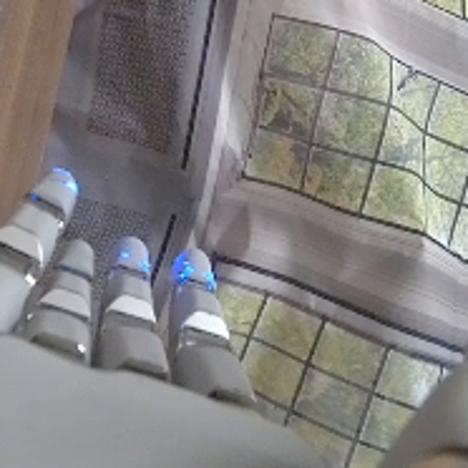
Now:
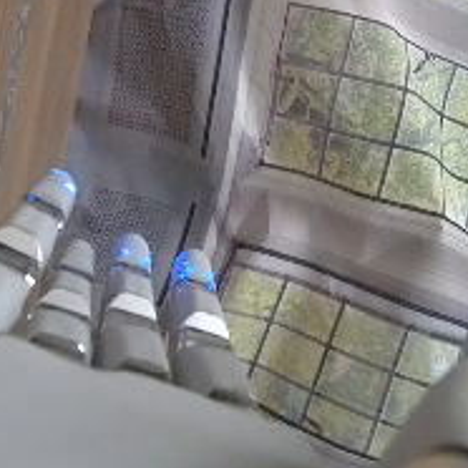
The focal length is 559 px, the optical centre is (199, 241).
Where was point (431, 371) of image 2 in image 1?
[411, 390]
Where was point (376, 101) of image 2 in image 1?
[359, 117]
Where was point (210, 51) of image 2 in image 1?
[192, 61]
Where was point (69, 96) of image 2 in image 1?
[46, 103]
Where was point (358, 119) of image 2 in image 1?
[341, 134]
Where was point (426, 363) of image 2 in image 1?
[406, 383]
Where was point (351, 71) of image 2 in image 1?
[334, 86]
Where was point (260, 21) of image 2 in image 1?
[244, 32]
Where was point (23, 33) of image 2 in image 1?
out of view
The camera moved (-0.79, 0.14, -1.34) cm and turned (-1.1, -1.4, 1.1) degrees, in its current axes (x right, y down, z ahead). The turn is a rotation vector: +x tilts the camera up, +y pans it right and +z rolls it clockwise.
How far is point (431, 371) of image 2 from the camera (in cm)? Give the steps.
Match in image 1: (411, 390)
Lens distortion: small, but non-square pixels can throw off triangulation
Depth ≈ 60.5 cm
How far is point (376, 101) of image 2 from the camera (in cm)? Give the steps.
Match in image 1: (359, 117)
Lens distortion: small, but non-square pixels can throw off triangulation
Depth ≈ 58.4 cm
